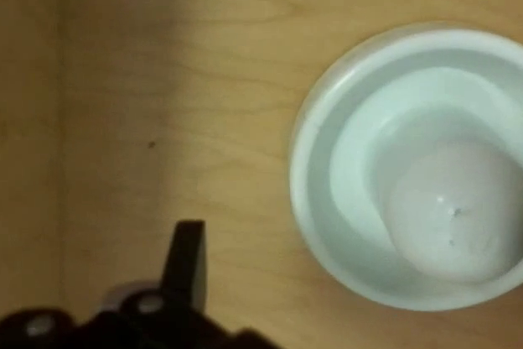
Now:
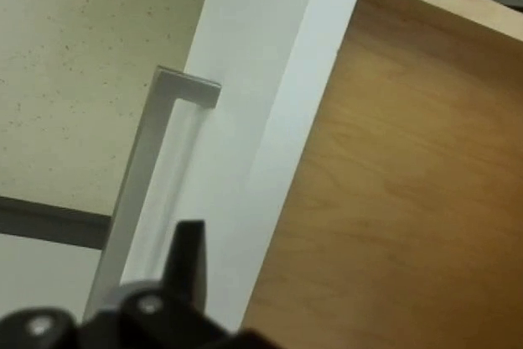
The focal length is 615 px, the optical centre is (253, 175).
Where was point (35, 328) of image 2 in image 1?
on the gripper
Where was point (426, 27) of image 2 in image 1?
out of view
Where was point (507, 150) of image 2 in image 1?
out of view
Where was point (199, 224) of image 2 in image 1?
on the gripper
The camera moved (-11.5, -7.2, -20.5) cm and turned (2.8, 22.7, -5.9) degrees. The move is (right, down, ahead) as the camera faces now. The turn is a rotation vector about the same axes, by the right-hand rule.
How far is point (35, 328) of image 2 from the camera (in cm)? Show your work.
Match in image 1: it moves with the camera, so can't triangulate
Depth ≈ 10.4 cm
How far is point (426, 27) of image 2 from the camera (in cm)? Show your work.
Match in image 1: out of view, so can't triangulate
Depth ≈ 38.4 cm
